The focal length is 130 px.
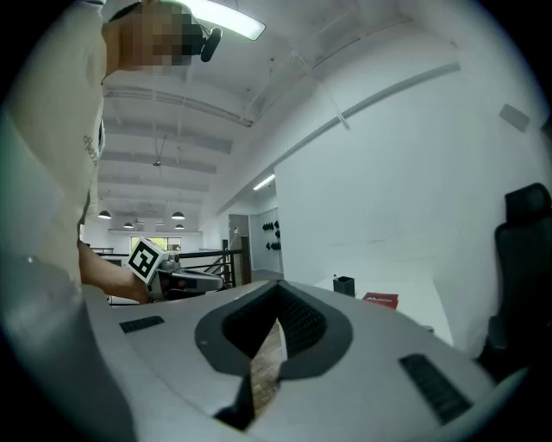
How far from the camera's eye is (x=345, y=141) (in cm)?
91.5

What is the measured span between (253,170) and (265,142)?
47.4cm

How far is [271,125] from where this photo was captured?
5.450 feet

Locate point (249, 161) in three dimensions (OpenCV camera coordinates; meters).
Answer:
(-0.461, -0.996, 2.086)

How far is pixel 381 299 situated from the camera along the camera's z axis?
0.429m

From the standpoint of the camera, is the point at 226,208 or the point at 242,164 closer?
the point at 242,164

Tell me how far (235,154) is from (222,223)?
2543 millimetres

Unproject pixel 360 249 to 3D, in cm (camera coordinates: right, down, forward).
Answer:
(59.7, 20.6, 82.9)

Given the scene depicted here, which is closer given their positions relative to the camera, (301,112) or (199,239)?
(301,112)

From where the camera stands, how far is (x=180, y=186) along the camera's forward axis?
13.384ft

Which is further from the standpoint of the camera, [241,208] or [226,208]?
[241,208]

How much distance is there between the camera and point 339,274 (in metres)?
0.934

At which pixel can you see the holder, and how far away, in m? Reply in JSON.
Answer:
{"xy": [344, 286], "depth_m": 0.586}

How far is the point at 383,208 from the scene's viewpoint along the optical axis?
71.8cm

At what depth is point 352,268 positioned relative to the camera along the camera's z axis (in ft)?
2.826

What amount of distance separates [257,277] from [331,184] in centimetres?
366.3

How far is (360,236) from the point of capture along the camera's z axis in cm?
83.2

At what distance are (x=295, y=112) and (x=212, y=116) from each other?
1835 millimetres
